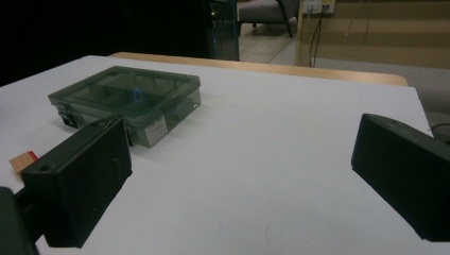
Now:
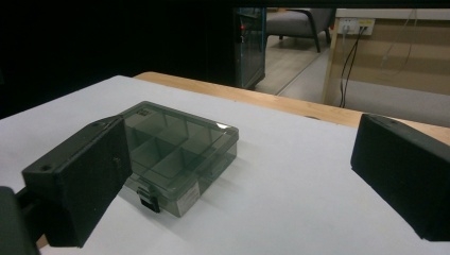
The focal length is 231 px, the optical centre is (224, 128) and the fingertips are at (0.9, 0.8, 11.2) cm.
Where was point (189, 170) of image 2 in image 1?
[154, 105]
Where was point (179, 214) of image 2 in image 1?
[149, 144]
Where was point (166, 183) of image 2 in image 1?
[134, 114]
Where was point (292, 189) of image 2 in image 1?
[248, 121]
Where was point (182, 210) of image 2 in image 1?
[151, 141]
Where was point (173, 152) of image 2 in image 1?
[141, 97]
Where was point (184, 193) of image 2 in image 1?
[151, 123]
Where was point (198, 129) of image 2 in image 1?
[164, 81]
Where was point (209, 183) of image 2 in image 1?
[176, 123]
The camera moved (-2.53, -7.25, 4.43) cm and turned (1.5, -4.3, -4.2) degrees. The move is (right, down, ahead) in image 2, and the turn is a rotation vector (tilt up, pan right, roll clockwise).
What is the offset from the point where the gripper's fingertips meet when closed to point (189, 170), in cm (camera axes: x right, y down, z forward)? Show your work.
In image 1: (154, 105)
Lens distortion: small
Without the rotation = (154, 105) rotated by (-1.5, 4.3, 4.2) degrees = (174, 107)
Shift in y = 107 - 170 = -63 px
Pixels from centre = 107 - 128 = -21 px
Depth = (focal length · move down - pixels from centre · move ahead) / shift = (231 · (-7.25) - (-21) · 4.43) / (-63) = (-1674.75 - (-93.03)) / (-63) = -1581.72 / (-63) = 25.1 cm
Right of the camera = (x - centre x) · depth / focal length = (189 - 224) · 25.1 / 231 = -3.8 cm
Down from the camera = (y - centre y) · depth / focal length = (170 - 128) · 25.1 / 231 = 4.6 cm
From the fingertips = (right, down, depth) - fingertips = (-3.8, 4.6, 25.1) - (0.9, 0.8, 11.2) = (-4.7, 3.8, 13.9) cm
Would the fingertips close on that exact spot? no
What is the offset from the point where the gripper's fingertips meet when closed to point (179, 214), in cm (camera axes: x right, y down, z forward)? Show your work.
In image 1: (149, 144)
Lens distortion: small
Without the rotation = (149, 144) rotated by (-1.5, 4.3, 4.2) degrees = (166, 145)
Shift in y = 145 - 214 = -69 px
Pixels from centre = 145 - 128 = 17 px
Depth = (focal length · move down - pixels from centre · move ahead) / shift = (231 · (-7.25) - 17 · 4.43) / (-69) = (-1674.75 - 75.31) / (-69) = -1750.06 / (-69) = 25.4 cm
Right of the camera = (x - centre x) · depth / focal length = (179 - 224) · 25.4 / 231 = -4.9 cm
Down from the camera = (y - centre y) · depth / focal length = (214 - 128) · 25.4 / 231 = 9.5 cm
From the fingertips = (right, down, depth) - fingertips = (-4.9, 9.5, 25.4) - (0.9, 0.8, 11.2) = (-5.8, 8.7, 14.2) cm
Would the fingertips close on that exact spot? no
